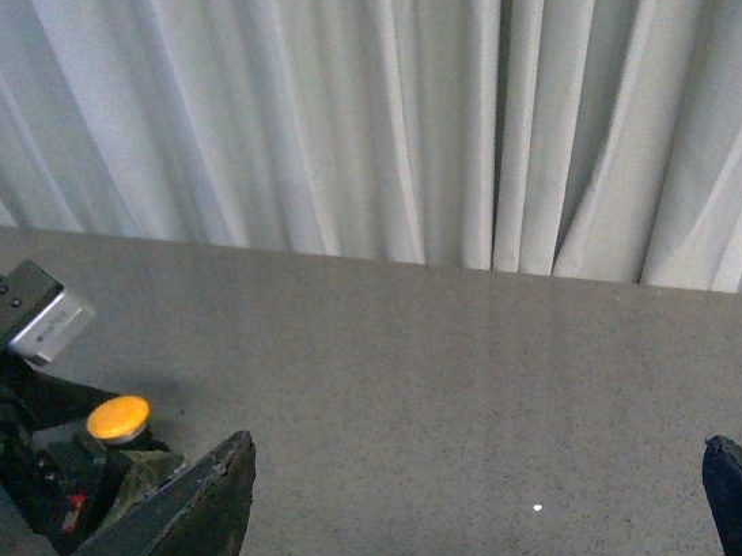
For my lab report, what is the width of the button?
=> 38 millimetres
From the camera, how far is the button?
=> 352 millimetres
